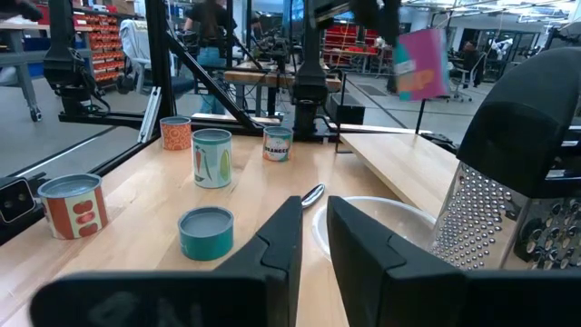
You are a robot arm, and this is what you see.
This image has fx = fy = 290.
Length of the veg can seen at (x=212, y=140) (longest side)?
It's about 10.2 centimeters long.
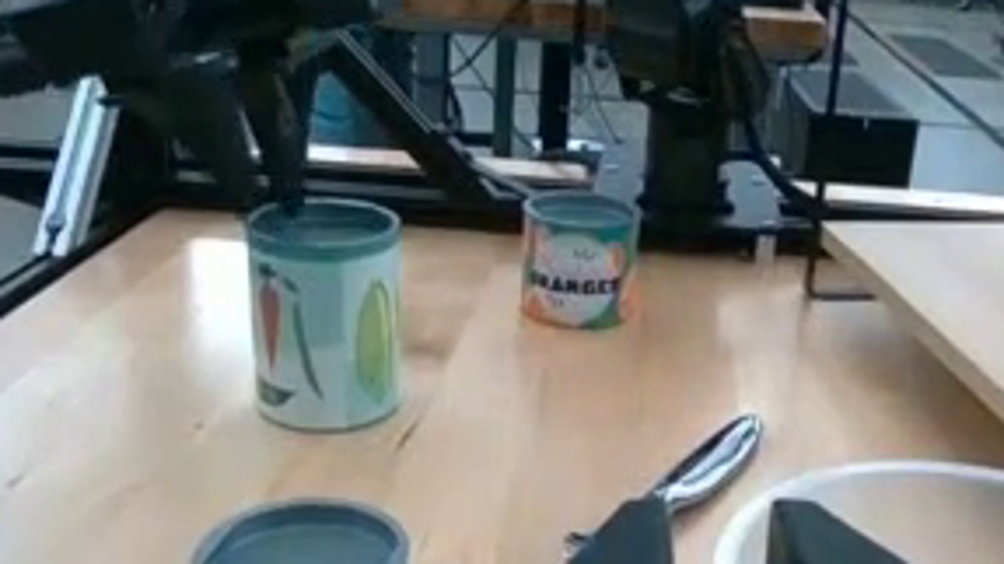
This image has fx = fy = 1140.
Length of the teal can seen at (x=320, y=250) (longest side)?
It's about 10.3 centimeters long.
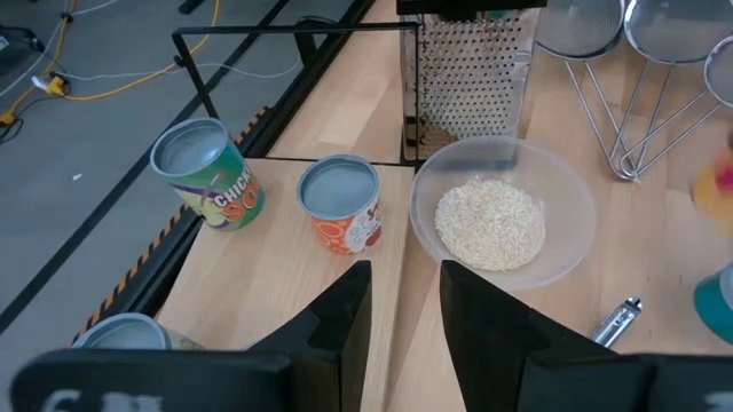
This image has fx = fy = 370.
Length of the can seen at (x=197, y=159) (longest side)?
It's about 10.3 centimeters long.
